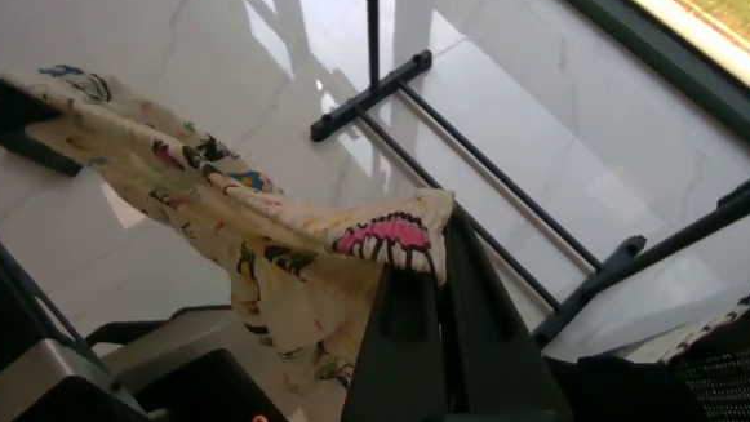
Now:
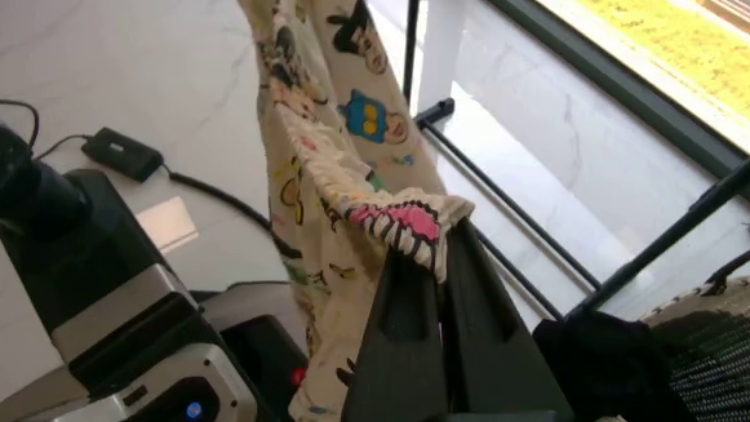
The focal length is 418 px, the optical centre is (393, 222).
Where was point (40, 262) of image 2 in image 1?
out of view
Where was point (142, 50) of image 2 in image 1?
[52, 10]
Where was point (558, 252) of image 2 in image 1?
[555, 230]
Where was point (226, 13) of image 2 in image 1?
out of view
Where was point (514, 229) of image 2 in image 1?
[505, 205]
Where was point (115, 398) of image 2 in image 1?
out of view
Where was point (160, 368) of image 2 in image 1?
out of view
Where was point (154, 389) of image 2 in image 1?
out of view
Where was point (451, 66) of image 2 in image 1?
[424, 8]
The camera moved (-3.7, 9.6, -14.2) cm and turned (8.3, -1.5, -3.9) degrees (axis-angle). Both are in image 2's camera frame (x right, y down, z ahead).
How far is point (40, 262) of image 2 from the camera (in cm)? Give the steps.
Match in image 1: out of view, so can't triangulate
Depth: about 53.8 cm
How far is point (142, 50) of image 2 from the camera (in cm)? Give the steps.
Match in image 1: (52, 10)
Lens distortion: too large to triangulate
Depth: about 137.8 cm
